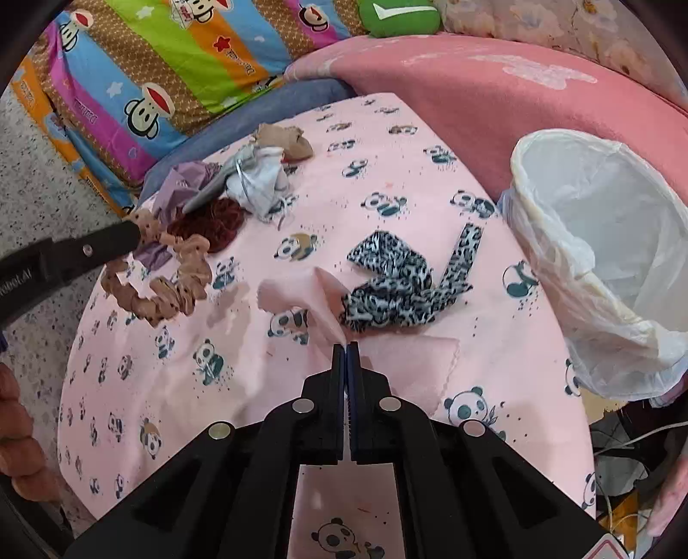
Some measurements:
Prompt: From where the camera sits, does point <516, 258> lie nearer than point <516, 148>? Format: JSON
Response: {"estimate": true}

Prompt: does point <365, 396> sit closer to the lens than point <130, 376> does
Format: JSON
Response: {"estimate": true}

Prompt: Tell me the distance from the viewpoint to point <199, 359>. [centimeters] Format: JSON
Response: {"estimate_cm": 17.6}

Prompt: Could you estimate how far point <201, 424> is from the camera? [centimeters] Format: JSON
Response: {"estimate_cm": 14.5}

